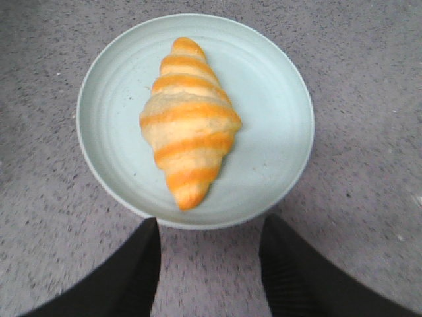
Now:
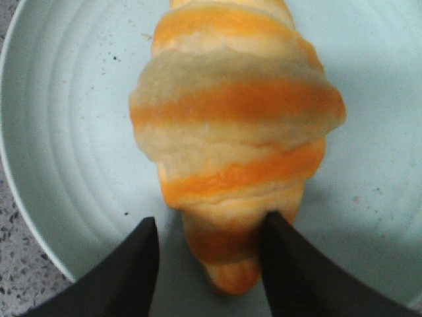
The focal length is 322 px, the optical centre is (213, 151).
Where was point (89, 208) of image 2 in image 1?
[116, 169]
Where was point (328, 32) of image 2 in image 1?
[242, 87]
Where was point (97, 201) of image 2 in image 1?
[120, 167]
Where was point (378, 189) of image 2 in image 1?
[264, 164]
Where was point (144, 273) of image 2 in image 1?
on the gripper
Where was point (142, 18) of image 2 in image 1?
[144, 78]
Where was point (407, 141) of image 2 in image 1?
[279, 141]
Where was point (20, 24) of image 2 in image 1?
[86, 80]
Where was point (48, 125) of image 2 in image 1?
[96, 130]
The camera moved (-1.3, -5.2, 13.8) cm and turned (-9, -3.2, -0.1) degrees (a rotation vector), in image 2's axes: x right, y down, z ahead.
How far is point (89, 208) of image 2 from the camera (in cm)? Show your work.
Match in image 1: (116, 169)
Lens distortion: small
Without the rotation = (116, 169) rotated by (9, 3.2, 0.1) degrees = (135, 118)
Disparity in y = 118 - 208 = -90 px
Pixels from centre = 118 - 151 = -33 px
Depth = (focal length × move down - pixels from centre × move ahead) / disparity = (322 × (-5.2) - (-33) × 13.8) / (-90) = (-1674.4 - (-455.4)) / (-90) = -1219 / (-90) = 13.5 cm
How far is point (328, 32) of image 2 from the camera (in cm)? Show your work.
Match in image 1: (242, 87)
Lens distortion: small
Without the rotation = (242, 87) rotated by (9, 3.2, 0.1) degrees = (262, 32)
Disparity in x = 262 - 328 = -66 px
Pixels from centre = 262 - 213 = 49 px
Depth = (focal length × move right - pixels from centre × move ahead) / disparity = (322 × (-1.3) - 49 × 13.8) / (-66) = (-418.6 - 676.2) / (-66) = -1094.8 / (-66) = 16.6 cm
